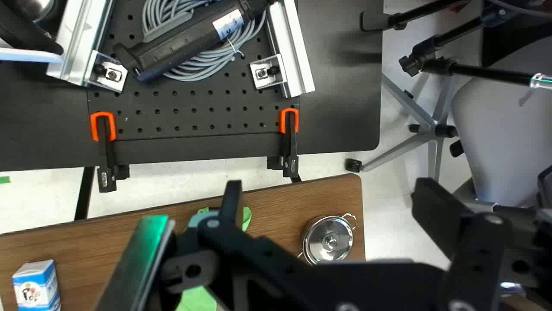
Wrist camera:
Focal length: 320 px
Quick one: depth of the surface at (346, 147)? Round it.

54 centimetres

Give a pixel on a desk, and its distance along the optical axis in centimetres.

(86, 242), 51 centimetres

Can you see the pot? True or false?

true

